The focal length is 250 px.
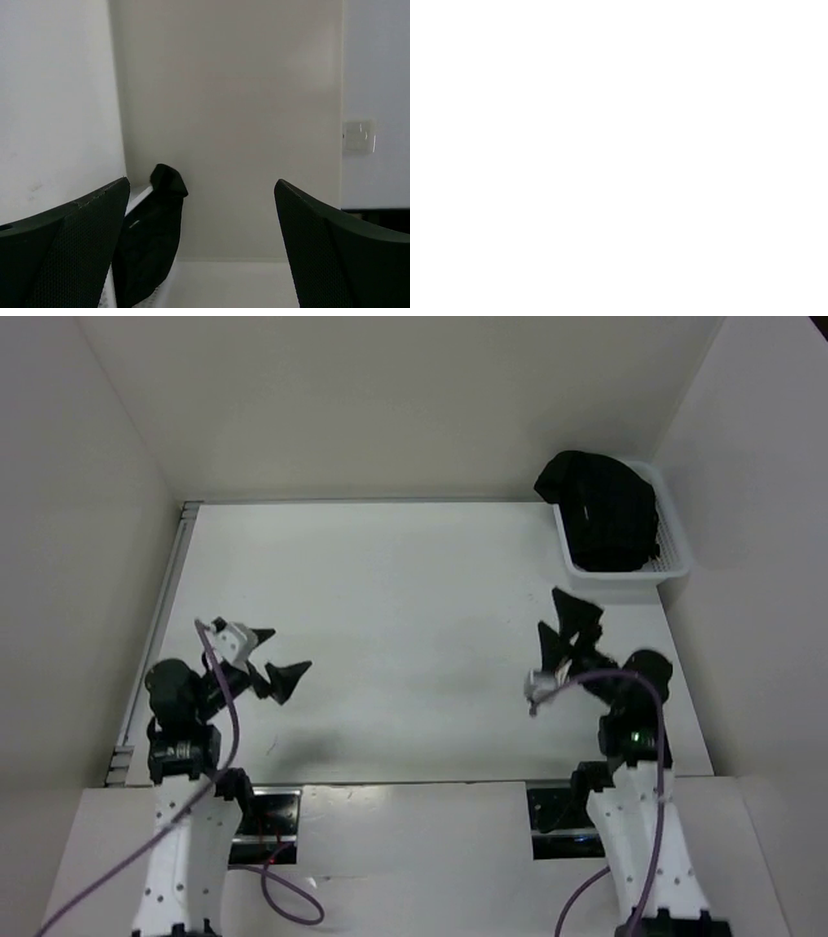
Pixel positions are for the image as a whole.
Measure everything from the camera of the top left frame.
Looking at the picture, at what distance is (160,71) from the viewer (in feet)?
2.08

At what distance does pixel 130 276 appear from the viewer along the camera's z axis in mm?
501

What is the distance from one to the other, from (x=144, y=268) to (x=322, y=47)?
635mm

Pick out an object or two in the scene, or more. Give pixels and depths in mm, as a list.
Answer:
- shorts (150, 244): 582 mm

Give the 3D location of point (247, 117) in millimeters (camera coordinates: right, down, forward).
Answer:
(90, -86, 617)

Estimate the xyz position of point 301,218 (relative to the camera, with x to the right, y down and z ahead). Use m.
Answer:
(0.038, 0.028, 0.104)

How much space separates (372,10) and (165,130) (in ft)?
1.91

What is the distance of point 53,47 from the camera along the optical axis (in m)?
0.39

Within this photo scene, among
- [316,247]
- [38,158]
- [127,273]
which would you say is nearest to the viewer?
[316,247]

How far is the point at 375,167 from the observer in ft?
2.18

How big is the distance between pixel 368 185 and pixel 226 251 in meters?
0.42

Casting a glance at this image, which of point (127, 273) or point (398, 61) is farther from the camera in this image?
point (398, 61)

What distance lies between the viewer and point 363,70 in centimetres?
61.9

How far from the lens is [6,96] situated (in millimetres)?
305

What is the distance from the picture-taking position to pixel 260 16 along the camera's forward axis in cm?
57.3

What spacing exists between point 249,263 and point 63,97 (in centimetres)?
59.6

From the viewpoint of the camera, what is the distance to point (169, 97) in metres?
0.64
